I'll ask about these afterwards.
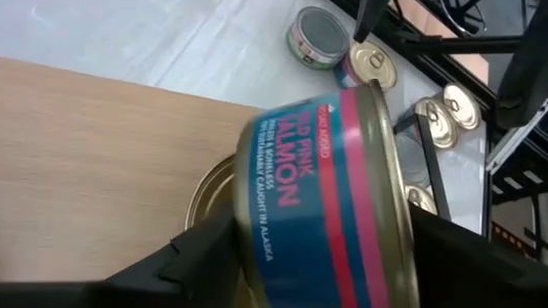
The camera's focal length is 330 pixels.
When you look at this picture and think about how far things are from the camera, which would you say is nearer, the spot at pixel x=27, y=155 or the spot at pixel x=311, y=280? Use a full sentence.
Comparing the spot at pixel x=27, y=155 and the spot at pixel x=311, y=280, the smaller distance from the camera belongs to the spot at pixel x=311, y=280.
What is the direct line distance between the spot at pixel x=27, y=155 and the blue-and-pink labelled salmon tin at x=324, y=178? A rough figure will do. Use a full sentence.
The real-world distance between the spot at pixel x=27, y=155 and the blue-and-pink labelled salmon tin at x=324, y=178 is approximately 6 inches.
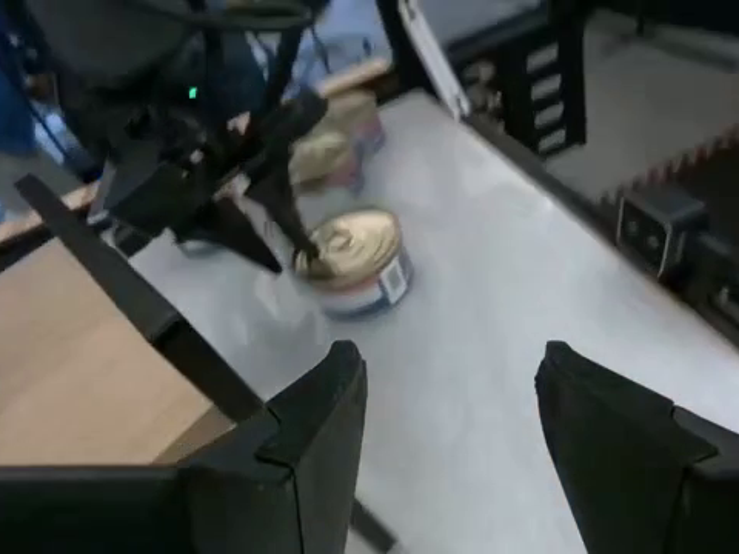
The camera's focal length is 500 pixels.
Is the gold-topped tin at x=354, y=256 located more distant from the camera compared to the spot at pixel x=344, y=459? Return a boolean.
True
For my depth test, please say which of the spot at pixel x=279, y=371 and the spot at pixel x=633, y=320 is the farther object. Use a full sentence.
Between the spot at pixel x=279, y=371 and the spot at pixel x=633, y=320, the greater distance from the camera belongs to the spot at pixel x=279, y=371.
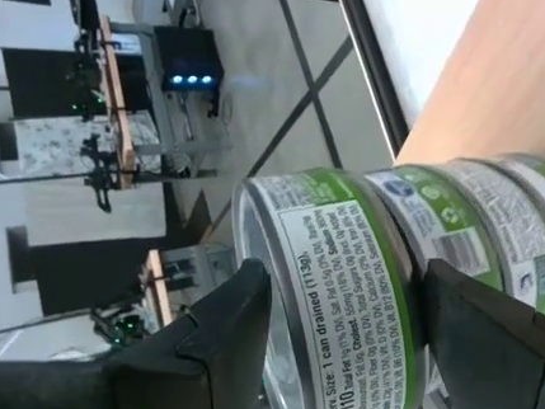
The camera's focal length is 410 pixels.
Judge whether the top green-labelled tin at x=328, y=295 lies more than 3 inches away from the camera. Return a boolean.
True
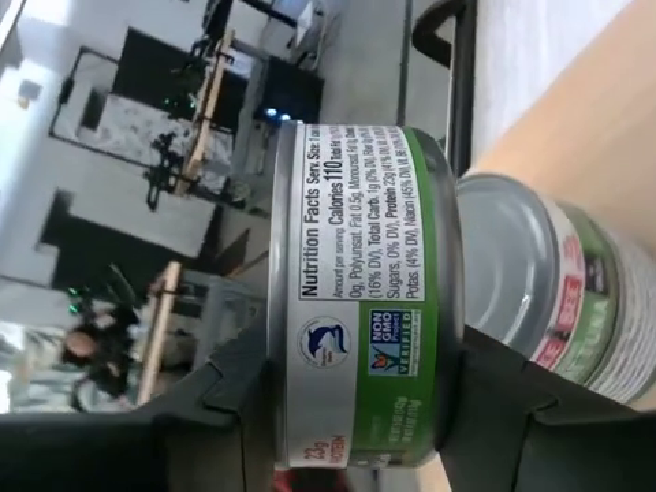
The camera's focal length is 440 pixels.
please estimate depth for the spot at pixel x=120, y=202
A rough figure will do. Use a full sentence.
The depth at the spot at pixel x=120, y=202 is 152 inches.
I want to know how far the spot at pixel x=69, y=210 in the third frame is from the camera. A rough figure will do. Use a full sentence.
Seen from the camera, the spot at pixel x=69, y=210 in the third frame lies at a depth of 156 inches.
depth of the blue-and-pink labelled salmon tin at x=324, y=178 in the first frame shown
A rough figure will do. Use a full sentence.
The estimated depth of the blue-and-pink labelled salmon tin at x=324, y=178 in the first frame shown from the camera is 3 inches.
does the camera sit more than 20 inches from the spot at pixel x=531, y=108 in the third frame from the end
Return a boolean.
True
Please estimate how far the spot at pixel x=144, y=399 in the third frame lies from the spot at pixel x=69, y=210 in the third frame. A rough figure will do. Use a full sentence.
The distance of the spot at pixel x=144, y=399 in the third frame from the spot at pixel x=69, y=210 in the third frame is about 171 inches.
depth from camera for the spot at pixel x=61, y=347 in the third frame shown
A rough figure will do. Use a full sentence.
The distance from the camera to the spot at pixel x=61, y=347 in the third frame shown is 148 inches.
